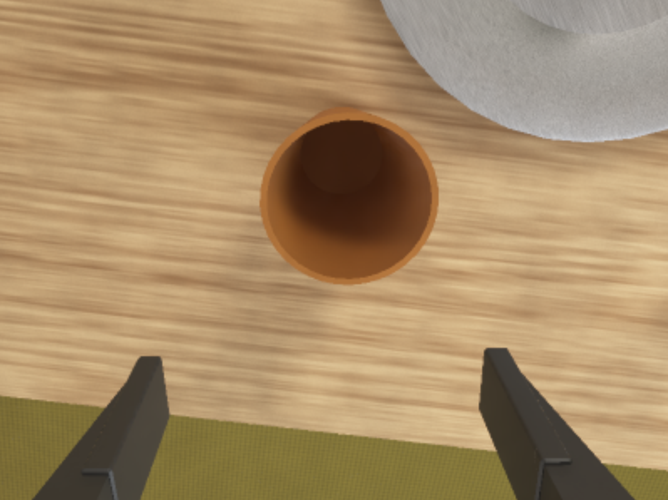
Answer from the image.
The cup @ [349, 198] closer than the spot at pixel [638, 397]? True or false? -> true
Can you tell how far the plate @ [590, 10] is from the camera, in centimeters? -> 33.2cm
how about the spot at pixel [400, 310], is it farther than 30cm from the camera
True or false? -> true
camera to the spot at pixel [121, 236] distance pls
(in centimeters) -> 37.6cm
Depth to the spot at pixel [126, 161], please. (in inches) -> 14.1in
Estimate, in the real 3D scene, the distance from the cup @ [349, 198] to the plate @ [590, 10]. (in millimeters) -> 164mm
